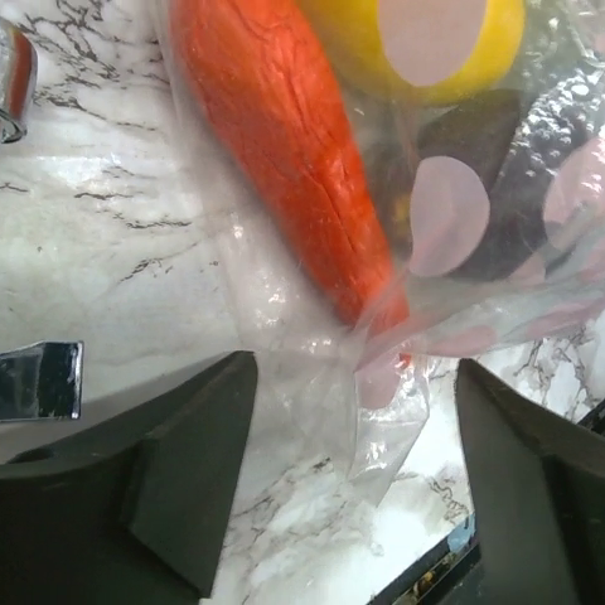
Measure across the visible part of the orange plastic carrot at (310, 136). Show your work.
True size ≈ 3.2 cm
Edge pixels: (246, 172), (346, 117)
Size in the image = √((346 - 246)² + (172 - 117)²) = 114 px
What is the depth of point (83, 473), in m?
0.06
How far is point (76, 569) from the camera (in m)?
0.06
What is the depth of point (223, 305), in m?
0.15
